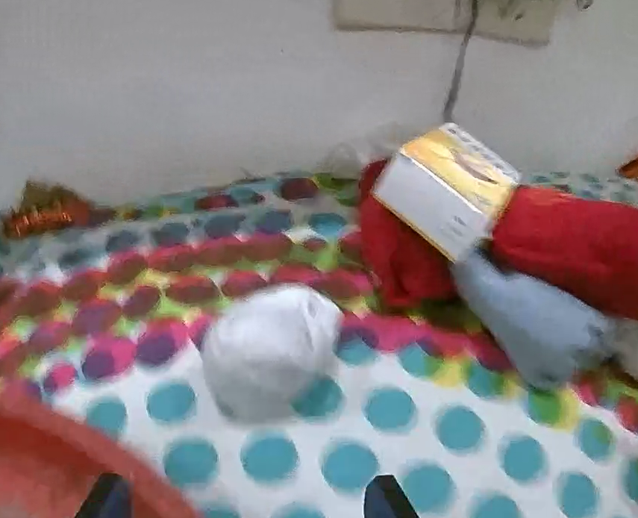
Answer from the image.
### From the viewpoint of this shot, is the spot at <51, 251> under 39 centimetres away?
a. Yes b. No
a

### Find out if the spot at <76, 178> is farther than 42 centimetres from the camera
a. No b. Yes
a

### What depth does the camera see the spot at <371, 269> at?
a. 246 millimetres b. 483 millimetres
a

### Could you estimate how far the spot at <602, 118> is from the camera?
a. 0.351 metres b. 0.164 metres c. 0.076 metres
a

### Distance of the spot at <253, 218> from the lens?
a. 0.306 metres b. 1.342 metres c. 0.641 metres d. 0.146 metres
a

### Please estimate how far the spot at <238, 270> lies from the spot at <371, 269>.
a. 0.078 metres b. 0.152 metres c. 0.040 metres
a

